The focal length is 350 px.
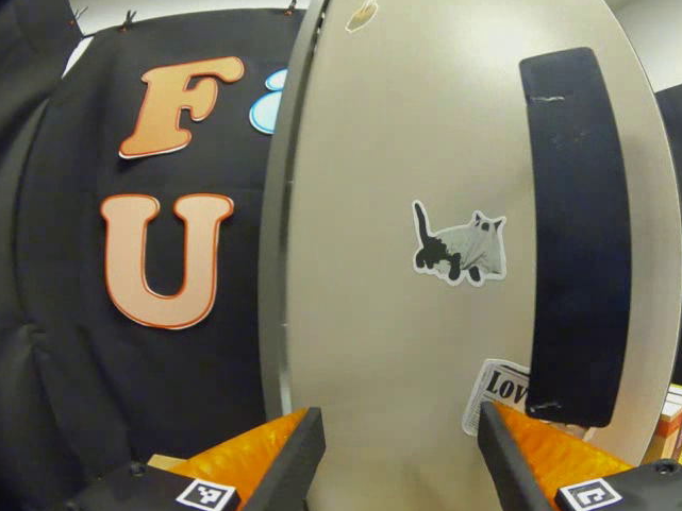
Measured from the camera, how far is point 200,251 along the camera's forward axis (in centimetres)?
63.1

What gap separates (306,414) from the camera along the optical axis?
13.8cm

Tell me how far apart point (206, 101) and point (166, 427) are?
835 mm

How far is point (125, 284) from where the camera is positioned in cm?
60.9

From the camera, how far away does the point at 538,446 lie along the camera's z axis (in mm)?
84

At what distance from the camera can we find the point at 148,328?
2.016 ft

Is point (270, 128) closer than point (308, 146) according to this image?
No

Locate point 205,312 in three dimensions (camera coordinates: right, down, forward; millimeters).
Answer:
(-272, 126, 633)

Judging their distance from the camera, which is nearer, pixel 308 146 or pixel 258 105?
pixel 308 146

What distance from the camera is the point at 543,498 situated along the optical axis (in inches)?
2.21

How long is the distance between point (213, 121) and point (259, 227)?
29.5cm

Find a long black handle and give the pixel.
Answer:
[574,241]

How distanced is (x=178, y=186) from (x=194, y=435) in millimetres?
610

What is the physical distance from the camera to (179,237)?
627 mm

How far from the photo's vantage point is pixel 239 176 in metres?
0.65

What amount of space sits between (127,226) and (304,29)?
0.55m

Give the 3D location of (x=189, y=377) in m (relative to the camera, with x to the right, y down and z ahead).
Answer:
(-0.329, 0.285, 0.626)
